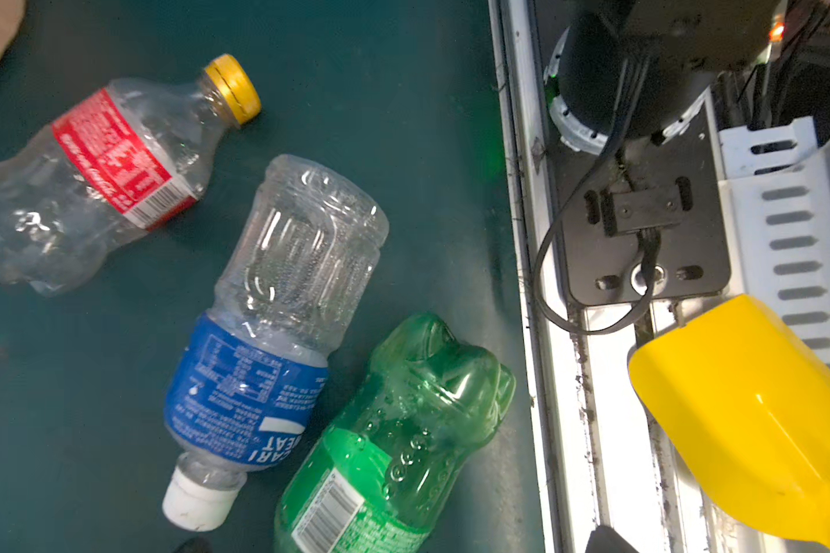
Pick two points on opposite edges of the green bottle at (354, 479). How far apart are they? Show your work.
Actual span ≈ 5.7 cm
Edges: (310, 451), (432, 530)
Apparent span = √((432 − 310)² + (530 − 451)²) = 145 px
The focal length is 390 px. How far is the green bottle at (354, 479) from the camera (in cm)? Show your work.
Depth = focal length × actual span ÷ apparent span = 390 × 5.7 ÷ 145 = 15.3 cm
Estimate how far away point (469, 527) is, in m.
0.198
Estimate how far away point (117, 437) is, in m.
0.235
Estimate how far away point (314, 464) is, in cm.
15.8
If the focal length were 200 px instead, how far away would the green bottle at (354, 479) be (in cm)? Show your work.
Depth = focal length × actual span ÷ apparent span = 200 × 5.7 ÷ 145 = 7.9 cm
